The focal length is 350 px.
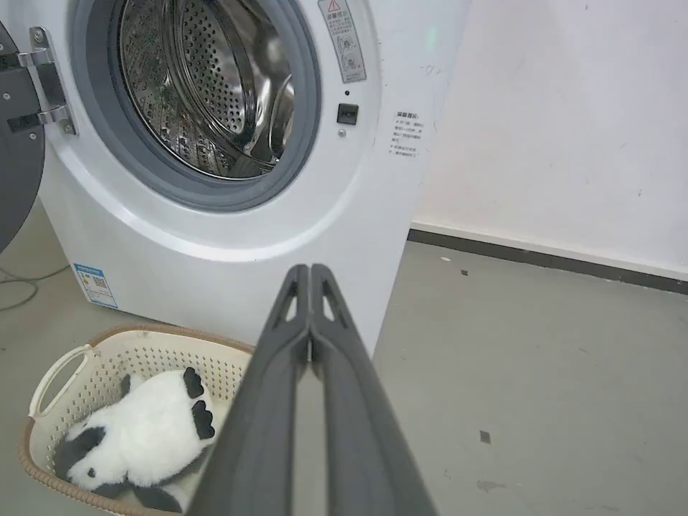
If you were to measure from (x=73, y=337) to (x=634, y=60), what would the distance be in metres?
1.266

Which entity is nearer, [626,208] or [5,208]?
[5,208]

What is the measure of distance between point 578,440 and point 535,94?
0.684 m

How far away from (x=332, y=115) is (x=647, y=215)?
2.971 feet

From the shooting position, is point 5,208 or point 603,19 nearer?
point 5,208

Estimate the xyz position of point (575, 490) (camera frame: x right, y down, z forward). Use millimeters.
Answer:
(362, 364, 574)

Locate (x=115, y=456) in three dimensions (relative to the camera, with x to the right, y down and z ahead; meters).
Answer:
(-0.293, 0.257, 0.416)

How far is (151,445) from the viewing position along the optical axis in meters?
0.424

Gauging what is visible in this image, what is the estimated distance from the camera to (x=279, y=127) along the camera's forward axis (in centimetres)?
79.0

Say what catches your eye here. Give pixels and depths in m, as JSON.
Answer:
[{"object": "white washing machine", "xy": [304, 236], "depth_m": 0.499}, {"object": "cream laundry basket", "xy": [132, 344], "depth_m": 0.532}, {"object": "white wall", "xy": [598, 129], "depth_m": 0.815}]

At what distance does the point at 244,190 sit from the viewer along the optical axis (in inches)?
19.07

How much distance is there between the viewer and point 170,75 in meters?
0.741

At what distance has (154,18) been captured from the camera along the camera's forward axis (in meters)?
0.658

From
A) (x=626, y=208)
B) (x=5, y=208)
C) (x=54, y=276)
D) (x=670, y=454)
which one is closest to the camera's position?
(x=5, y=208)

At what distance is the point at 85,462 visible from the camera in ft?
1.329

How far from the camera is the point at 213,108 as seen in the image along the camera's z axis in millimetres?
804

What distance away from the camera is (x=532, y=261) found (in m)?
1.025

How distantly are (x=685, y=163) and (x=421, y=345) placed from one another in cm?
71.7
